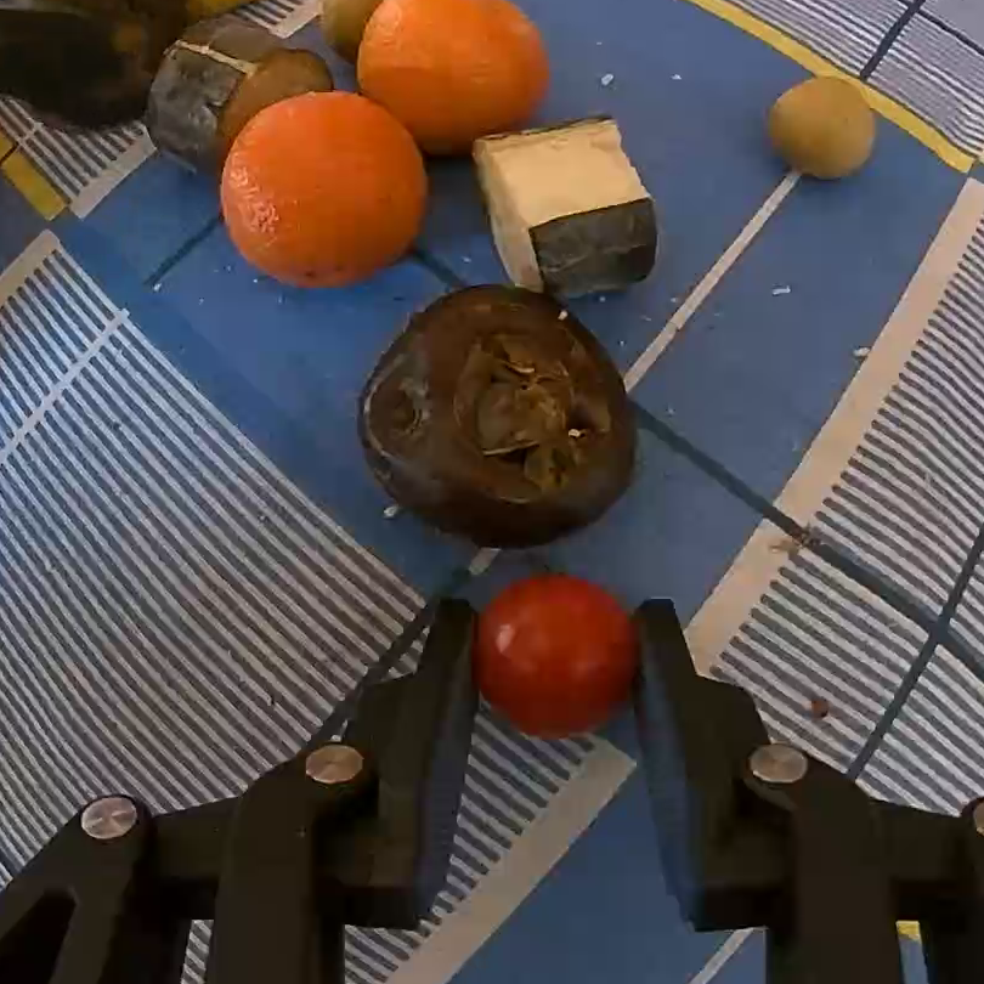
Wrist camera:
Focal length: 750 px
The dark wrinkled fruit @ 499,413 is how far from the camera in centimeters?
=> approximately 11.8 centimetres
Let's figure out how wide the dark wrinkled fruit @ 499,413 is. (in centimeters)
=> approximately 4.6 centimetres
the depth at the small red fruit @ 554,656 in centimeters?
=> approximately 10.6 centimetres
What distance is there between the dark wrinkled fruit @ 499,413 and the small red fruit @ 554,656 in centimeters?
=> approximately 3.9 centimetres
